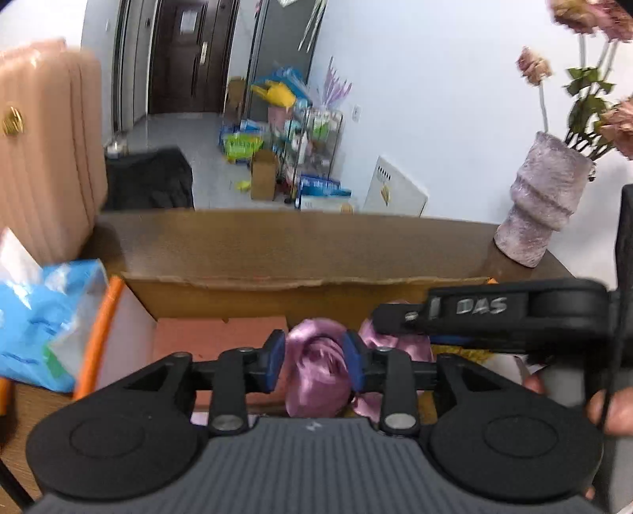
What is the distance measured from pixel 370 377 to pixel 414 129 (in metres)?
1.237

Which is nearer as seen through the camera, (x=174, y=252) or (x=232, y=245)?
(x=174, y=252)

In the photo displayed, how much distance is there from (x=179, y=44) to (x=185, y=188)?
3.859 metres

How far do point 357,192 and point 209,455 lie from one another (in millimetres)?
1641

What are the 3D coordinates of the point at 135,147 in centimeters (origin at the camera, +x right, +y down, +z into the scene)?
(-189.4, -123.1, 253.0)

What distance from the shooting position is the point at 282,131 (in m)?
2.132

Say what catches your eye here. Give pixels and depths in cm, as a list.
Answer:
- cardboard box (301, 295): 22.1 cm

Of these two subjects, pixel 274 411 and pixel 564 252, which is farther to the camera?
pixel 564 252

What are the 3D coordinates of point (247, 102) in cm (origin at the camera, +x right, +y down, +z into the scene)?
(-65.4, -154.4, 248.8)

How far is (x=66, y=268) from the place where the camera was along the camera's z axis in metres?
0.161

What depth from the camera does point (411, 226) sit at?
0.472 metres

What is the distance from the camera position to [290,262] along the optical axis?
340 millimetres

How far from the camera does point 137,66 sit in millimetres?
2672

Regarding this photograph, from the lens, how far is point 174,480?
0.124 feet

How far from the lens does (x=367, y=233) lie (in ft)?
1.393

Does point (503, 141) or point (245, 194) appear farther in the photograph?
point (245, 194)

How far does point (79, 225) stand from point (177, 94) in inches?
174.89

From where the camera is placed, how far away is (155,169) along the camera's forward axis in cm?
80.8
